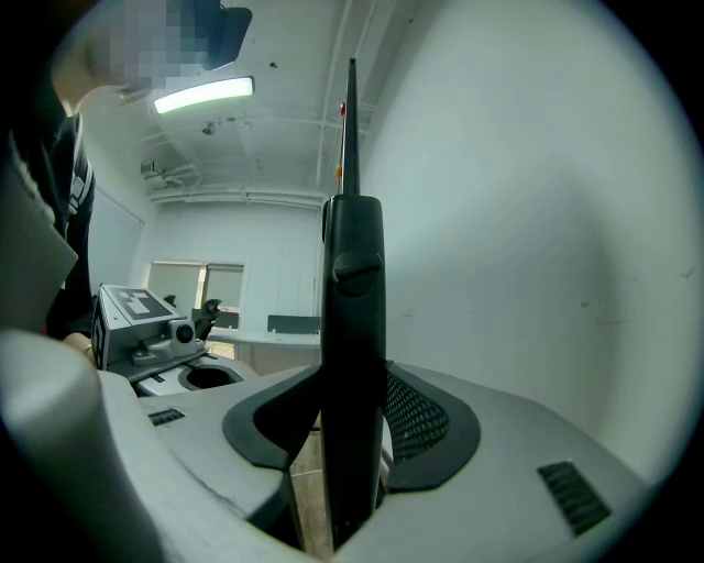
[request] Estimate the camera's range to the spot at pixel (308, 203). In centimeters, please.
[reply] 234.7 cm.
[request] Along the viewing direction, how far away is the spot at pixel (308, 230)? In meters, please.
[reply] 2.464 m.
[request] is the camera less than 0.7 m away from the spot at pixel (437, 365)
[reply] Yes.
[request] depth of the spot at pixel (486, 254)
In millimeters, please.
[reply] 400 mm.
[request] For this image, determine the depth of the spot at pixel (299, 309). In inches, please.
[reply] 87.9 in.
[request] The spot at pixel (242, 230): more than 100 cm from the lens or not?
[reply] Yes.
